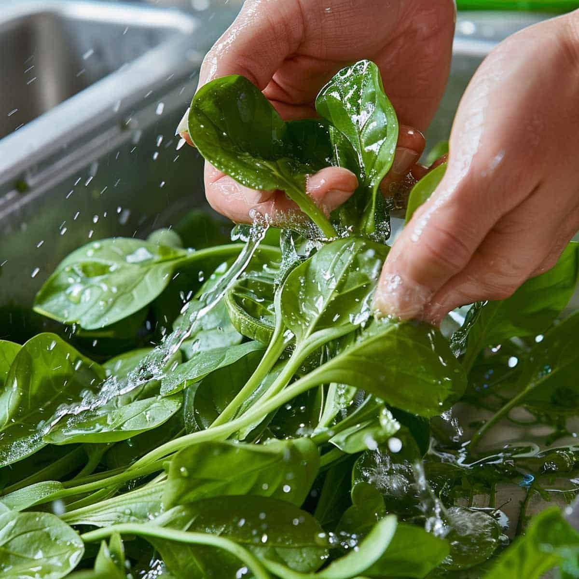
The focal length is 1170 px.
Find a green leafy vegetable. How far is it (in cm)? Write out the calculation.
Pixel: (363, 126)
Edges: (351, 66), (373, 230)
Size in pixels = sqrt((373 - 351)^2 + (230 - 66)^2) = 165 px
True size: about 6.5 cm
Distance = focal length * true size / size in pixels = 1170 * 6.5 / 165 = 46.1 cm
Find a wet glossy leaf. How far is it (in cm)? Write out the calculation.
Pixel: (114, 279)
Edges: (34, 305), (239, 246)
Size in pixels = sqrt((239 - 34)^2 + (305 - 246)^2) = 213 px
True size: about 10.6 cm
Distance = focal length * true size / size in pixels = 1170 * 10.6 / 213 = 58.2 cm
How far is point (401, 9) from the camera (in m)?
0.564
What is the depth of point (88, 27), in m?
0.779
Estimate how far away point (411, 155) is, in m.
0.492
